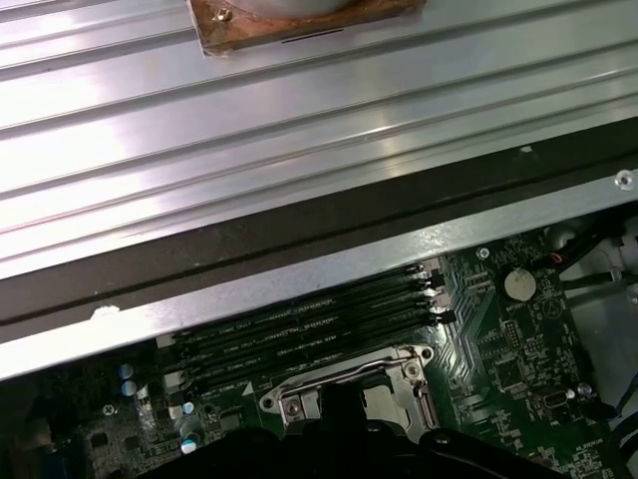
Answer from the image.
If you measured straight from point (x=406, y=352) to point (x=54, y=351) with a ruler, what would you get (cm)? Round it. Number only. 19
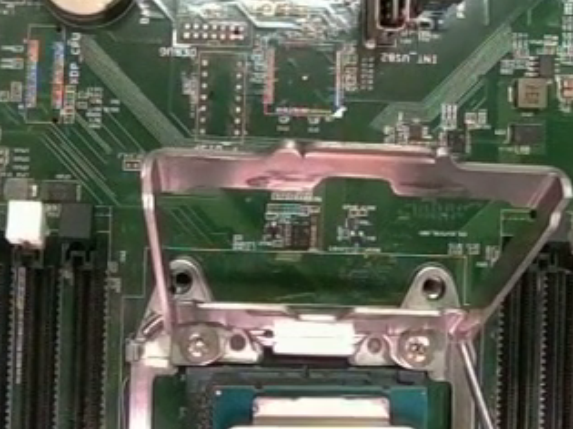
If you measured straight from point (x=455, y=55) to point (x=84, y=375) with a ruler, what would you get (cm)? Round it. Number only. 11
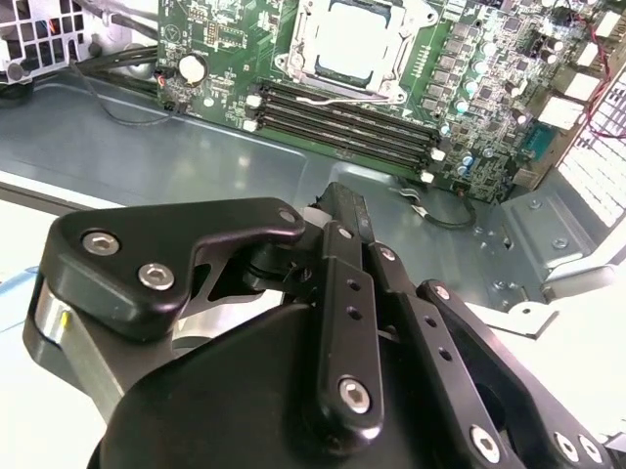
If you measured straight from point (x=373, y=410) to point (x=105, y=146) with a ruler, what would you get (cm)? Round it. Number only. 28
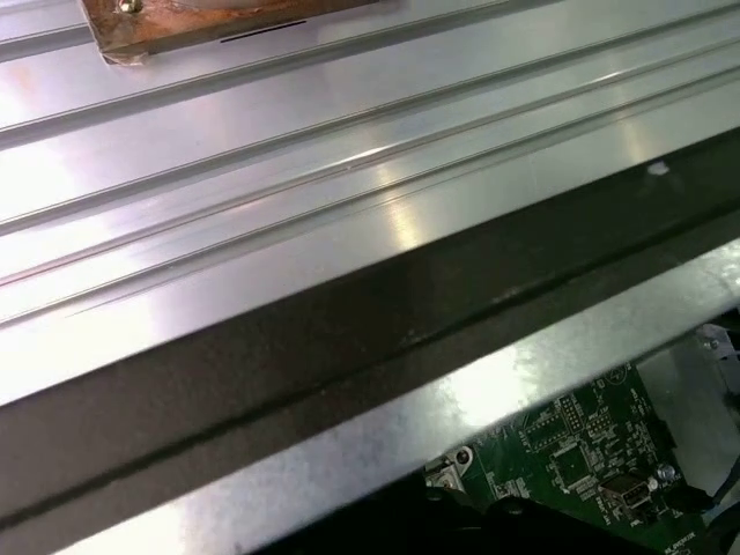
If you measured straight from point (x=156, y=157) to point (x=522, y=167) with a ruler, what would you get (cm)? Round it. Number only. 18
